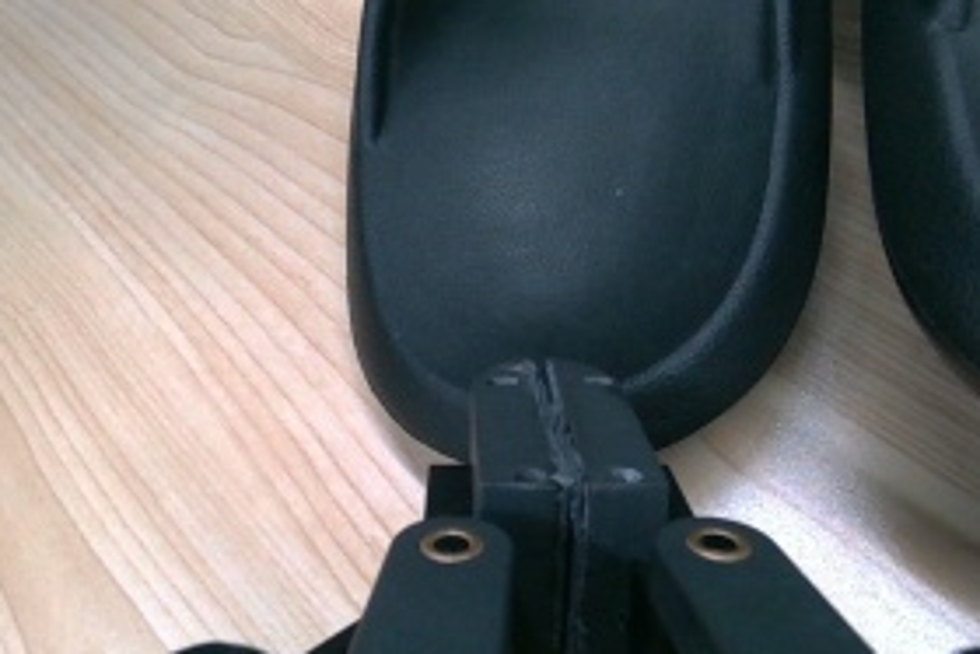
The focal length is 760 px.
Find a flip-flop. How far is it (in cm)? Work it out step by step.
Location: (589, 127)
Edges: (351, 209), (820, 209)
Span in pixels = 820 - 351 = 469 px
Actual span ≈ 8.6 cm
Distance from the camera = focal length · actual span / span in pixels = 760 · 8.6 / 469 = 13.9 cm
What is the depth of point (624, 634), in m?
0.080
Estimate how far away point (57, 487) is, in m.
0.171
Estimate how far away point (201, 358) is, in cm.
17.8
